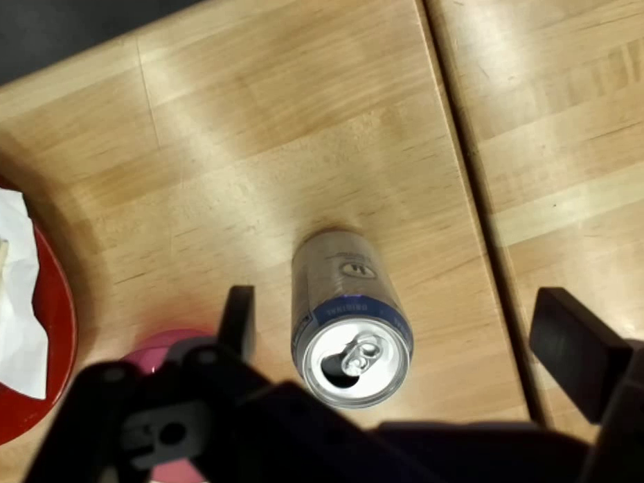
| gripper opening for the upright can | 6.2 centimeters. |
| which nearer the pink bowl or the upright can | The upright can. |
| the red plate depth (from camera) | 35.1 centimeters. |
